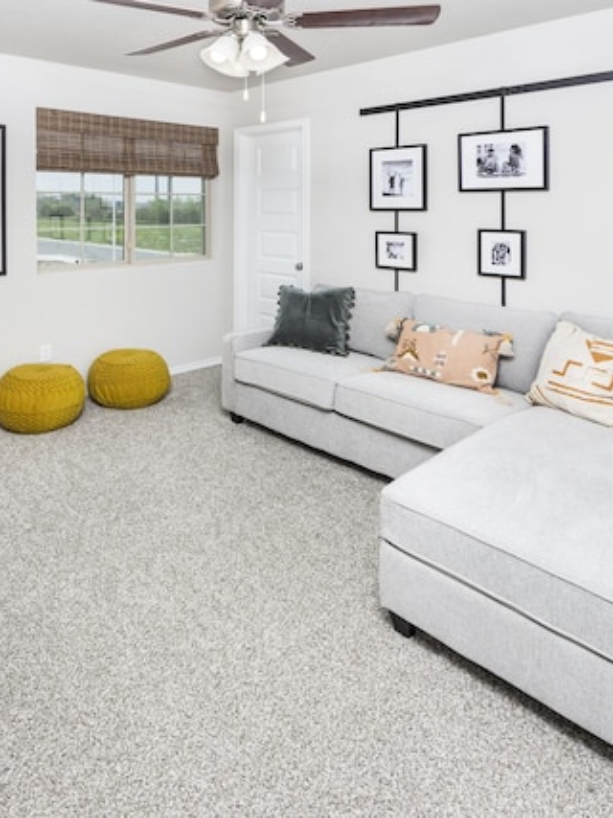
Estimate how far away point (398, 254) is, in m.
4.617
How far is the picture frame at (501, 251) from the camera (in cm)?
403.9
